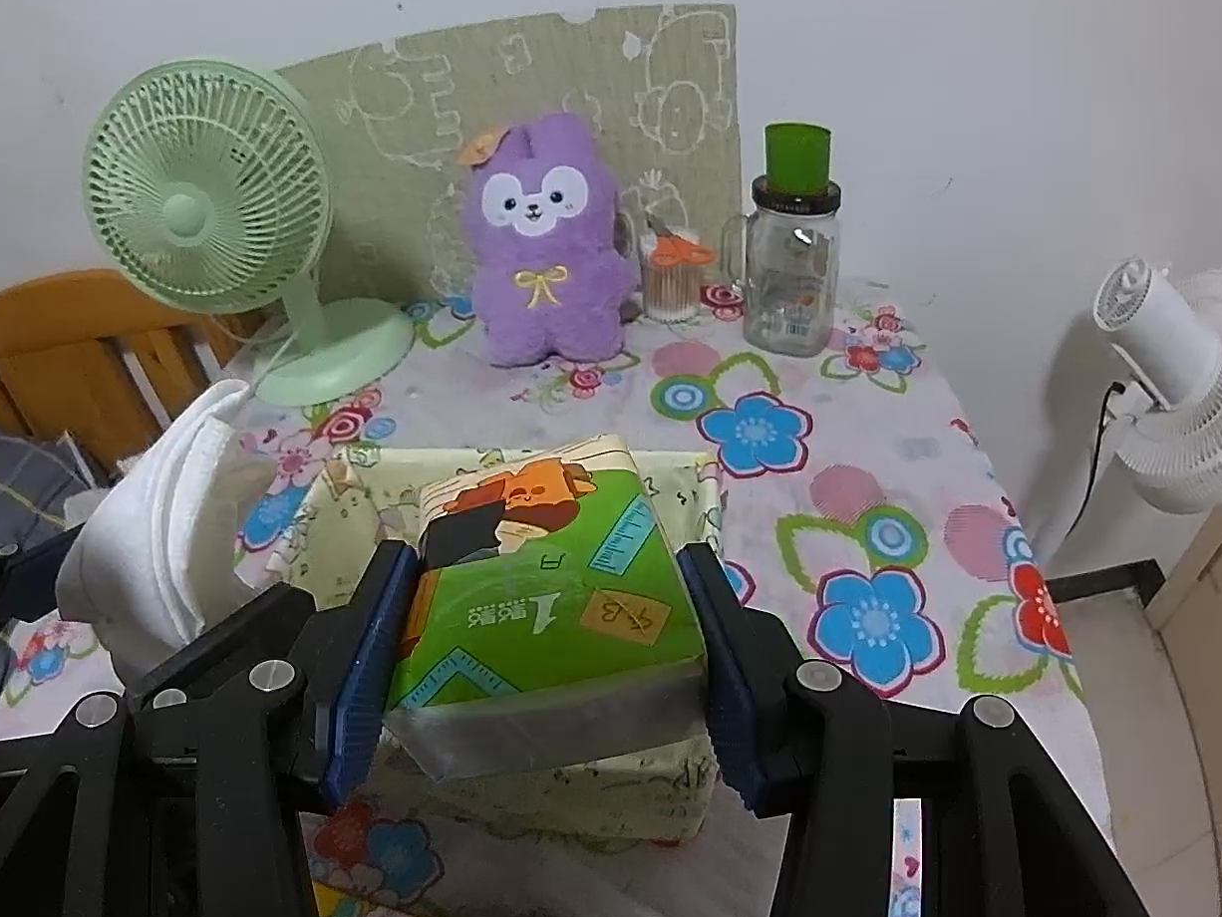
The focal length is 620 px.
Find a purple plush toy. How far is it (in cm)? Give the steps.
Location: (551, 283)
Edge pixels: (472, 251), (613, 231)
Apparent size = √((613 - 472)² + (251 - 231)²) = 142 px
True size ≈ 12.2 cm
Depth = focal length × true size / apparent size = 620 × 12.2 / 142 = 53.3 cm
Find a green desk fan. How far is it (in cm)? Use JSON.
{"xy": [208, 197], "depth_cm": 37.2}
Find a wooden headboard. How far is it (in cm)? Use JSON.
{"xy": [37, 364], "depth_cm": 77.3}
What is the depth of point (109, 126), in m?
0.34
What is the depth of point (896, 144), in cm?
48.7
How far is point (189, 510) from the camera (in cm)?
9.9
